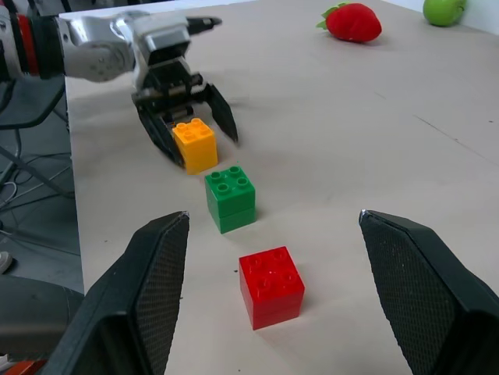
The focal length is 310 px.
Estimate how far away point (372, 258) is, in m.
0.096
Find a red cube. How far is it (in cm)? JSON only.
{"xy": [272, 285], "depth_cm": 18.0}
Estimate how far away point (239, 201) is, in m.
0.241
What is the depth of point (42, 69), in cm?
32.2
